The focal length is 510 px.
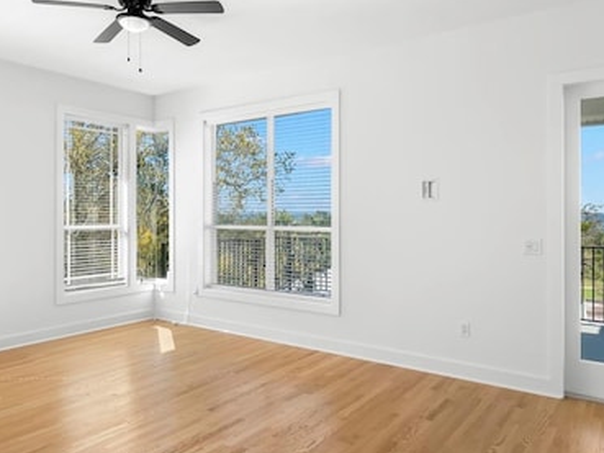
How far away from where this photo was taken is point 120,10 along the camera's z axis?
3.26 metres

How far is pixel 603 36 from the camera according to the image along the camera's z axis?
3.70 metres

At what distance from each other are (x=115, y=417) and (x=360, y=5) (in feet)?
10.9

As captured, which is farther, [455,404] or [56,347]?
[56,347]

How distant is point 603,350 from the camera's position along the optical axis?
12.7ft

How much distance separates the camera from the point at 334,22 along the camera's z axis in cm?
404

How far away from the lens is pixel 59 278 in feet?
17.8

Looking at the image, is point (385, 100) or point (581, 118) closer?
point (581, 118)

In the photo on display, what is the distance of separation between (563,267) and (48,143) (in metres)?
4.95

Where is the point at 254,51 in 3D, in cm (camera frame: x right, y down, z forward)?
(-45, -164, 473)

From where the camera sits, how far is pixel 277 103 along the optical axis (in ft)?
17.6

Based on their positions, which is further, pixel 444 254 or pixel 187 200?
pixel 187 200

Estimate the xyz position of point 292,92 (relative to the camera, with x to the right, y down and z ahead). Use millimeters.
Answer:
(-111, -1393, 5267)

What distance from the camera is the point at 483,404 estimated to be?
375cm

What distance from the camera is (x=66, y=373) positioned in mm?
4237

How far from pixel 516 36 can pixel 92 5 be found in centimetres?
310

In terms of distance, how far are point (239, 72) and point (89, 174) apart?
2108 mm

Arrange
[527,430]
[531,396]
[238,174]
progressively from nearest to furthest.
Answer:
[527,430], [531,396], [238,174]

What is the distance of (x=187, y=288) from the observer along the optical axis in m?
6.20

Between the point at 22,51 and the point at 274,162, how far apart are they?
267 centimetres

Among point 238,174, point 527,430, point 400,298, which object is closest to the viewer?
point 527,430

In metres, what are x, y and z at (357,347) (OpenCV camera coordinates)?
(0.51, 1.13, 4.90)

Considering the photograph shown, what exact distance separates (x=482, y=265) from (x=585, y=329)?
83 centimetres
